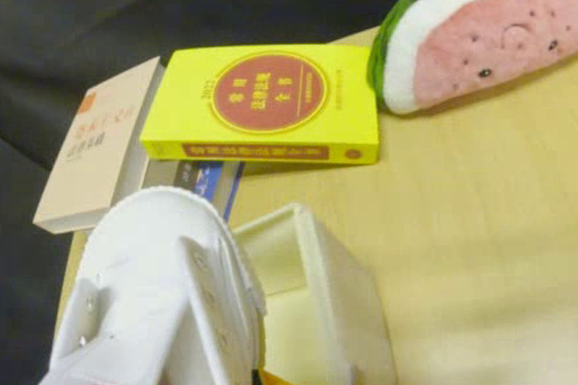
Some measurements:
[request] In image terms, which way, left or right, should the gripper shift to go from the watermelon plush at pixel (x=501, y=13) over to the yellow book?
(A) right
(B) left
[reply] (B)
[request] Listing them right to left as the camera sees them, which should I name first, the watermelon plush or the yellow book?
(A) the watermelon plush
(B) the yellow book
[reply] (A)
